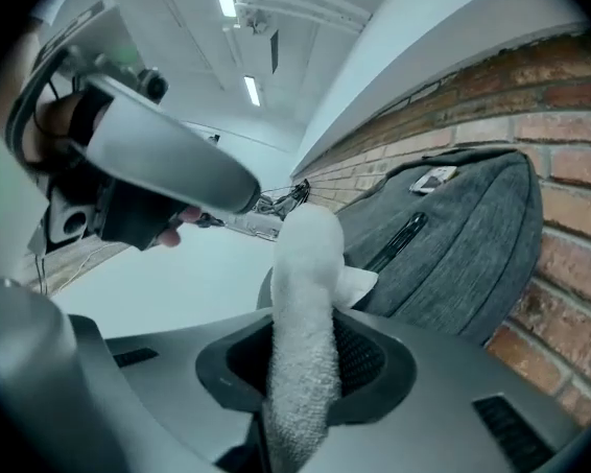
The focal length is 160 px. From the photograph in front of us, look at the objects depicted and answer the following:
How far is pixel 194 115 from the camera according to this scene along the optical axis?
137.90 inches

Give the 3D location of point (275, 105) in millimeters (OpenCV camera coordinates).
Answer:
(-581, -3386, 3362)

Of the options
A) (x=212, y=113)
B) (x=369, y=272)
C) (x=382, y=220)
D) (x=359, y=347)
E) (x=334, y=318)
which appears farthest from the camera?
(x=212, y=113)

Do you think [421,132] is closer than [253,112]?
Yes

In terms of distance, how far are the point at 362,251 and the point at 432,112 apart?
423mm

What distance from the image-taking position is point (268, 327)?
0.08 meters

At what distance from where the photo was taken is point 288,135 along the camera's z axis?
154.61 inches

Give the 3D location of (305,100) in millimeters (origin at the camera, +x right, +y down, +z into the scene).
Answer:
(176, -3009, 2809)

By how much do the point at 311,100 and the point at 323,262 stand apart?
3.98 meters

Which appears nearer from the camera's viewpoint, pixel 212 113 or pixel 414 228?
pixel 414 228

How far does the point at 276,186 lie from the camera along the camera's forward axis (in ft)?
14.02

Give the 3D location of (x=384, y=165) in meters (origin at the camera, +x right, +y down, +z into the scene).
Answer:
(0.265, -0.212, 0.401)

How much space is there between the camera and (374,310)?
0.10 metres

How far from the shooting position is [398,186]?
7.69 inches

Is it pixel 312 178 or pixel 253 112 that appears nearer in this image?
pixel 312 178

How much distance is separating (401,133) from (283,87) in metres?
3.56

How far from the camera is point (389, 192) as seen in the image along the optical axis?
19.8 cm

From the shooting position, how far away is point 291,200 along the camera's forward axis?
1395 mm

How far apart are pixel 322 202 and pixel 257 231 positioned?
1.378ft

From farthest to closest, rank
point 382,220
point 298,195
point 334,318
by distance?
point 298,195
point 382,220
point 334,318

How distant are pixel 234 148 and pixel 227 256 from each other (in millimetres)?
4461

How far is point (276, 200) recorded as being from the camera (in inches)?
59.12

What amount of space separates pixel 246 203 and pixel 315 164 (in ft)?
5.31
